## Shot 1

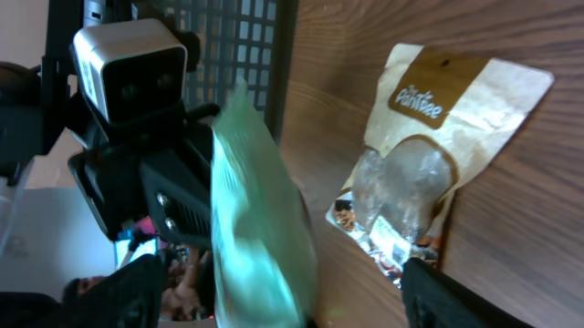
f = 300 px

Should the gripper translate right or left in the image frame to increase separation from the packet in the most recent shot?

left

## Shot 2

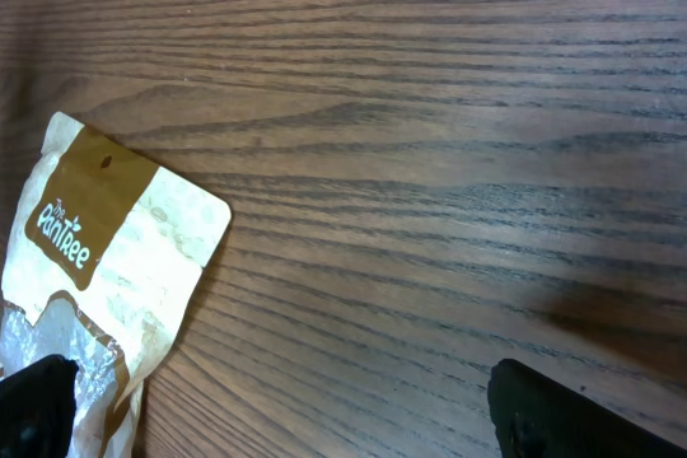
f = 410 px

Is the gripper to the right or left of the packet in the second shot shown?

right

